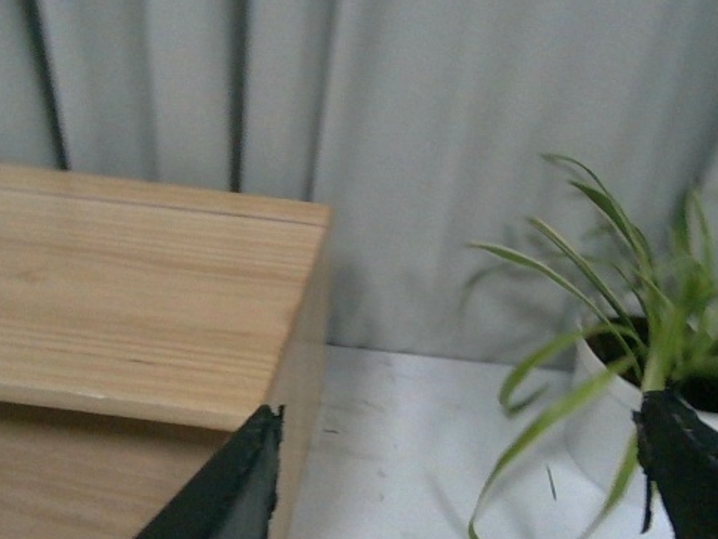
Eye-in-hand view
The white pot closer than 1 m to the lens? yes
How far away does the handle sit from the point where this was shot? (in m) I don't see any handle in this image.
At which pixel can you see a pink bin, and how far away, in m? I can't tell, because I don't see any pink bin.
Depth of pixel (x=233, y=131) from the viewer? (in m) 0.525 m
